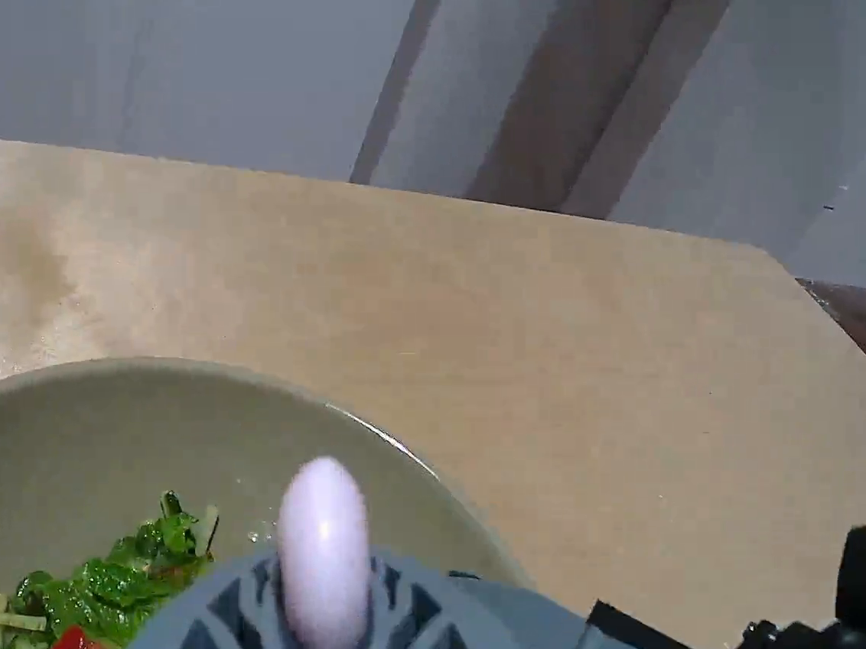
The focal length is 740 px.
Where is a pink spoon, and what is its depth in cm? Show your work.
Pixel: (323, 594)
Edges: (282, 593), (369, 588)
Size in the image = √((369 − 282)² + (593 − 588)²) = 87 px
Real size ≈ 1.3 cm
Distance from the camera = focal length × real size ÷ size in the image = 740 × 1.3 ÷ 87 = 11.1 cm
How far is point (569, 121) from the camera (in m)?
2.25
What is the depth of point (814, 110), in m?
2.22
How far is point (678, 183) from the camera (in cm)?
229.8
